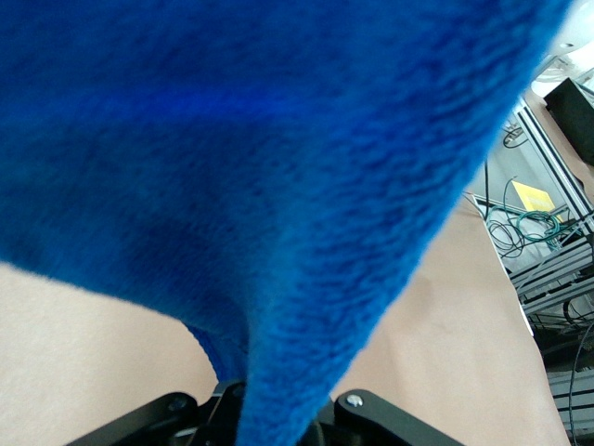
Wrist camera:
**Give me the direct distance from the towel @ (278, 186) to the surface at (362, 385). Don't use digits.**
Seventeen inches.

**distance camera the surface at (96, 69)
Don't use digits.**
Three inches.

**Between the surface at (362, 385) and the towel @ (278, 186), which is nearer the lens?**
The towel @ (278, 186).

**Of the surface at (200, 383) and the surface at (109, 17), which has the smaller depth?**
The surface at (109, 17).

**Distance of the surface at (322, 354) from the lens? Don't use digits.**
Three inches.

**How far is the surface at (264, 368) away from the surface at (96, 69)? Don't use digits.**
Three inches.

